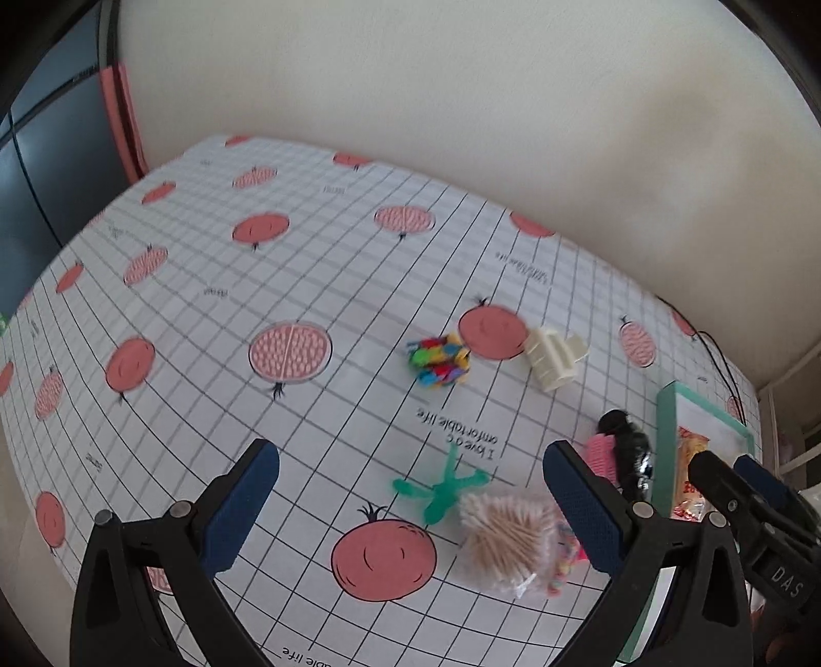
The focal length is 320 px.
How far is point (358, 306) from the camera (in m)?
0.283
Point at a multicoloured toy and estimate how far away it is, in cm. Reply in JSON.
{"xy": [440, 362], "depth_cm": 22.7}
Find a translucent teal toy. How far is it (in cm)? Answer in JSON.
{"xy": [443, 494], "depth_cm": 20.8}
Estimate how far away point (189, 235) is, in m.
0.313
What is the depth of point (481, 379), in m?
0.260
